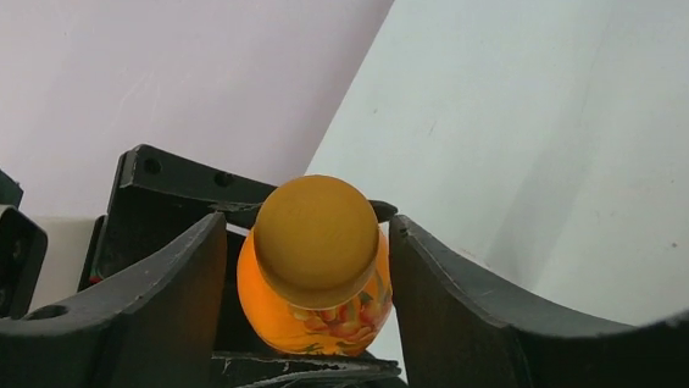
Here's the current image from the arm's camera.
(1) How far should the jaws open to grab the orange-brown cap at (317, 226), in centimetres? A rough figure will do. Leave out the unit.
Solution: 4
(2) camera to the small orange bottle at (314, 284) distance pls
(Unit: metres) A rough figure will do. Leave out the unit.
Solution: 0.14
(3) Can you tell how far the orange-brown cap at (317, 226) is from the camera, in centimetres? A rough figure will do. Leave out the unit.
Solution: 15
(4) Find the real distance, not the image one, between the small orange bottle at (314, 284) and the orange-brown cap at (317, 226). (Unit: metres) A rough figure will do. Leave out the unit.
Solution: 0.02
